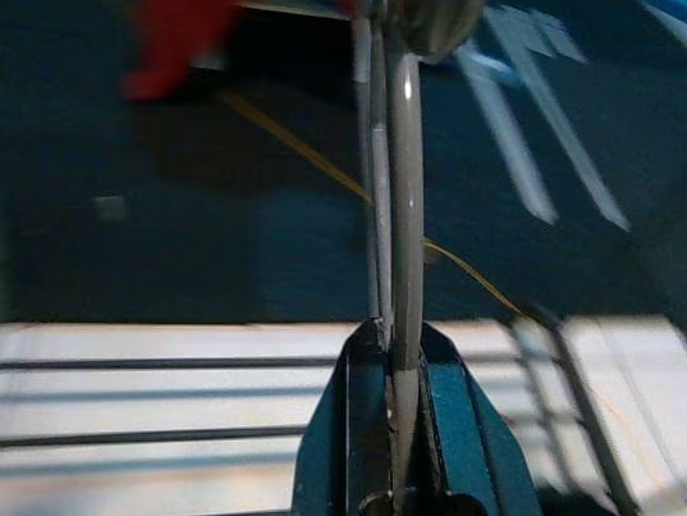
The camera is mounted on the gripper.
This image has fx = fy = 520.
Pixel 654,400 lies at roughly 98 cm from the camera.
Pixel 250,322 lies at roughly 91 cm from the camera.
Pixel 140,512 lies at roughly 72 cm from the camera.
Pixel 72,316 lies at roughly 87 cm from the camera.
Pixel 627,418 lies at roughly 94 cm from the camera.
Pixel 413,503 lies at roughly 8 cm from the camera.
